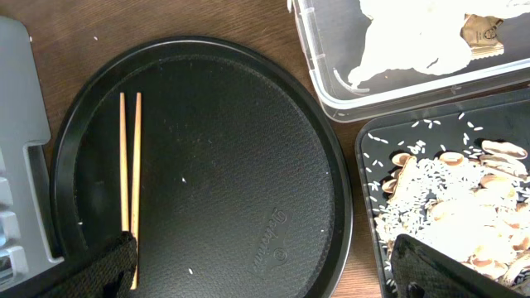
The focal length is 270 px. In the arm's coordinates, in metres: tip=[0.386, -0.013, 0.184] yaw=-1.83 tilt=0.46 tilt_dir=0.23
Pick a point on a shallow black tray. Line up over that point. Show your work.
Shallow black tray: pixel (238, 136)
Where the gripper would land: (304, 178)
Gap right in the image ≈ -0.072 m
Gap up in the image ≈ 0.042 m
Image right, in the arm's axes = (cos(yaw), sin(yaw)) = (cos(-1.83), sin(-1.83)) = (-0.256, -0.967)
Image up, in the arm's axes = (-sin(yaw), cos(yaw)) = (0.967, -0.256)
Move = gap right * image right + gap up * image up = -0.072 * (-0.256, -0.967) + 0.042 * (0.967, -0.256) = (0.059, 0.059) m
Goal = tip + move = (0.386, -0.013) + (0.059, 0.059) = (0.445, 0.046) m
Length of the move = sqrt(0.059^2 + 0.059^2) = 0.083 m
Lined up to begin with (within 0.02 m)? 0.083 >= 0.02, so no
